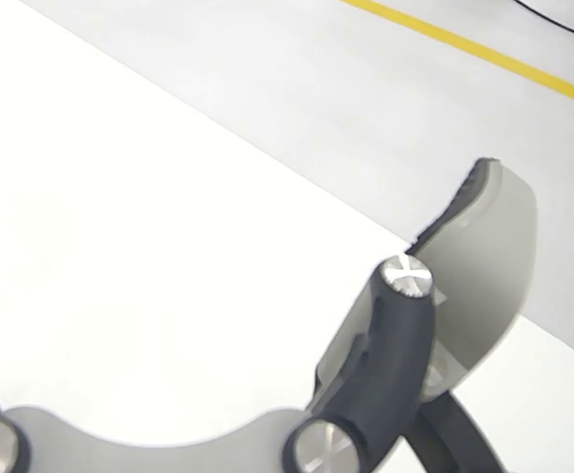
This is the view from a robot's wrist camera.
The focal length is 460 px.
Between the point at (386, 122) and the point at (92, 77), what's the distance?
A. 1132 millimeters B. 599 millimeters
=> A.
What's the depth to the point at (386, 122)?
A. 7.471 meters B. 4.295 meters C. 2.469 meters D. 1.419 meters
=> D.
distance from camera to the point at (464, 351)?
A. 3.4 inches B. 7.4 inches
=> A.
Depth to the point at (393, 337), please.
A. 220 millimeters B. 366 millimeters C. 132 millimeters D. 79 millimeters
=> D.
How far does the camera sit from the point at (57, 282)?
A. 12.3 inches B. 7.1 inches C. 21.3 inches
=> A.
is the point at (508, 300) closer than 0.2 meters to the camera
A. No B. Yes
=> B.
